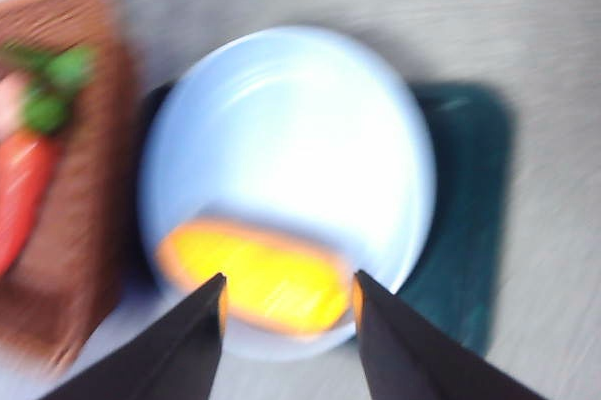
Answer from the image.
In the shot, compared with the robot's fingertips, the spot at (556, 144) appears higher.
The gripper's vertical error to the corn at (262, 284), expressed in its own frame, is 3 inches down.
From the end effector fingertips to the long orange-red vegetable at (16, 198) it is 13 inches.
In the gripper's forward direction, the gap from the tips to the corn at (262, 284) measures 4 inches.
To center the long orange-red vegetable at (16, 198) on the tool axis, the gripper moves 9 inches left and 3 inches down.
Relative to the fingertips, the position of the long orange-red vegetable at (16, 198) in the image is higher.
